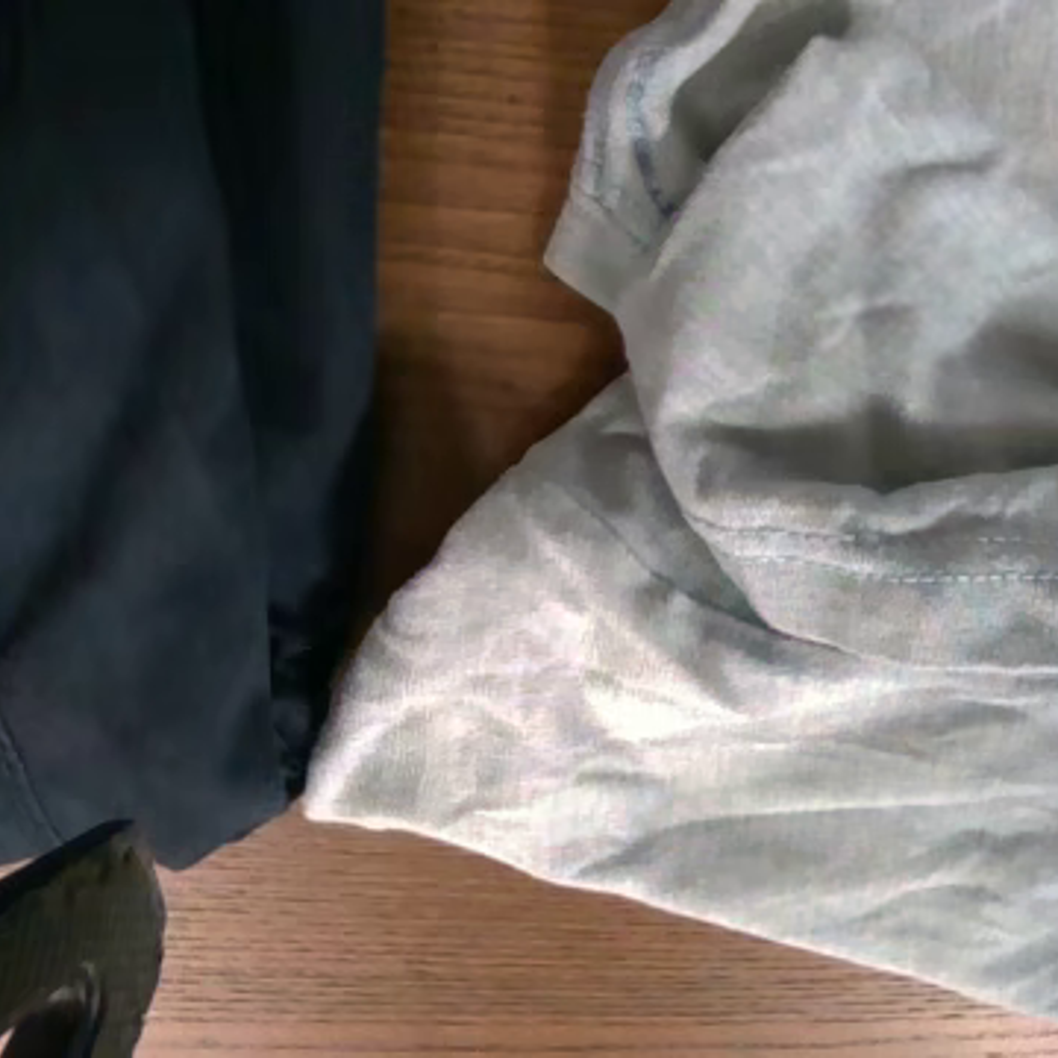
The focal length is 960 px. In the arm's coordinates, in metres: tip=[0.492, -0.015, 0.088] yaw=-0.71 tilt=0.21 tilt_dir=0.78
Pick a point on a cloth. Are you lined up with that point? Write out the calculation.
Cloth: pixel (1041, 527)
Spot straight below the gripper: (617, 637)
Offset right in the picture: about 0.071 m
Offset up in the picture: about 0.017 m
Picture right, in the arm's axes = (cos(yaw), sin(yaw)) = (cos(-0.71), sin(-0.71)) = (0.758, -0.652)
Picture up, in the arm's axes = (-sin(yaw), cos(yaw)) = (0.652, 0.758)
Move = offset right * picture right + offset up * picture up = 0.071 * (0.758, -0.652) + 0.017 * (0.652, 0.758) = (0.065, -0.033) m
New position = tip + move = (0.492, -0.015) + (0.065, -0.033) = (0.557, -0.048) m
Distance to move = sqrt(0.065^2 + (-0.033)^2) = 0.073 m
Lined up (within 0.02 m)? 0.073 >= 0.02, so no
